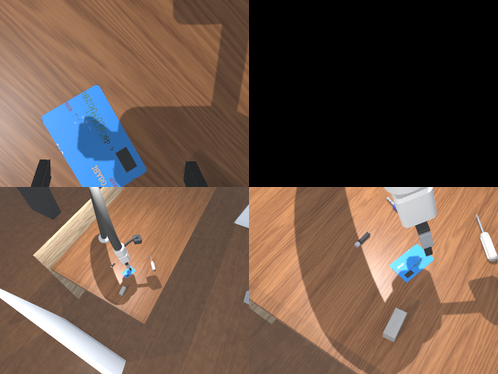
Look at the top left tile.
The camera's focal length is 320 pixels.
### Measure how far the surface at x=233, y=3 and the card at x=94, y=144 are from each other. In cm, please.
About 16.9 cm.

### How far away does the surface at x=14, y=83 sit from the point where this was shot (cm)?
About 25.0 cm.

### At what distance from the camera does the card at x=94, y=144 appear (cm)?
About 26.3 cm.

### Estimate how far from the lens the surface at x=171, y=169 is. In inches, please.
About 11.0 in.

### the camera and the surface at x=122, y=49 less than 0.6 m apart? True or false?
True.

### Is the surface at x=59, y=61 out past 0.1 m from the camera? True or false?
True.

